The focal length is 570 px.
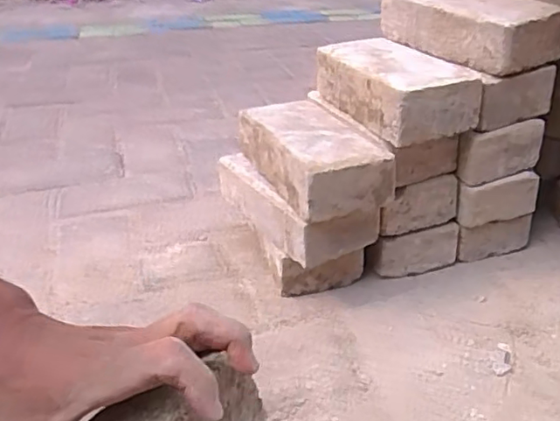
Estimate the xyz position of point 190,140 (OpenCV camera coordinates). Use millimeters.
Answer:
(-163, -130, 1076)

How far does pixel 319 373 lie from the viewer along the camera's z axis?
23.10 inches

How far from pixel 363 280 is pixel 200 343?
0.411 m

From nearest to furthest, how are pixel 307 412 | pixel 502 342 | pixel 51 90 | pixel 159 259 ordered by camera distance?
1. pixel 307 412
2. pixel 502 342
3. pixel 159 259
4. pixel 51 90

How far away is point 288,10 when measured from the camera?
2054 millimetres

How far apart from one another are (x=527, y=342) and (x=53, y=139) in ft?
2.968

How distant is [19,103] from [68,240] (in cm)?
57.9

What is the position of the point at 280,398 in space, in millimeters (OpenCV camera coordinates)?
(2, 186, 565)

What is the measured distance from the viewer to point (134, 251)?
0.780 m

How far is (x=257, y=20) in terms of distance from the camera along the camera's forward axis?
73.92 inches

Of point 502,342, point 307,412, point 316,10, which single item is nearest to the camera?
point 307,412

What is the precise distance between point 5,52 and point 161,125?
0.740 m

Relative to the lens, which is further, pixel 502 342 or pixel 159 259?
pixel 159 259

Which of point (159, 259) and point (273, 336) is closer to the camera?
point (273, 336)

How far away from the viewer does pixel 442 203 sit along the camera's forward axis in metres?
0.674

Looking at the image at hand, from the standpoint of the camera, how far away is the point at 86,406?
293 millimetres

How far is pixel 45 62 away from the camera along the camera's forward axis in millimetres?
1556

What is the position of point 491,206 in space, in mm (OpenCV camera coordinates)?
(260, -5, 680)

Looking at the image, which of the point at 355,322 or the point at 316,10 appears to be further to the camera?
the point at 316,10

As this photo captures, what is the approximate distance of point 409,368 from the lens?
0.582 metres

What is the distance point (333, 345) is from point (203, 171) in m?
0.442

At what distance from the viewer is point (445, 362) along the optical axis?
1.928ft

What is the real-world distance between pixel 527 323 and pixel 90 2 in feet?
6.762
